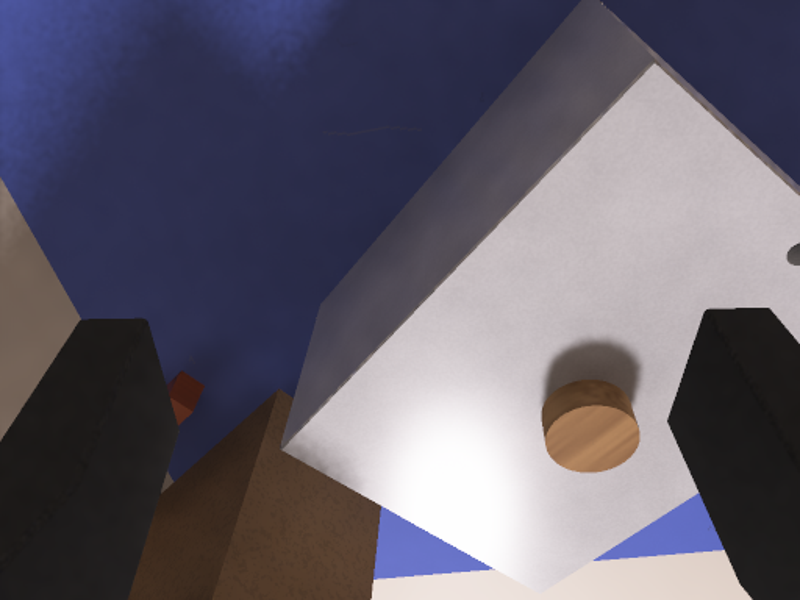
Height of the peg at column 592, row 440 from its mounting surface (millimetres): 10 mm
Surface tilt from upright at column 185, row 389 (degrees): 0 deg
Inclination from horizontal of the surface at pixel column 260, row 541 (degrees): 90 deg
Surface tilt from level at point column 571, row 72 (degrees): 90 deg
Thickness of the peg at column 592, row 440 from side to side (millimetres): 23 mm
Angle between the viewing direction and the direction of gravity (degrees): 33 deg
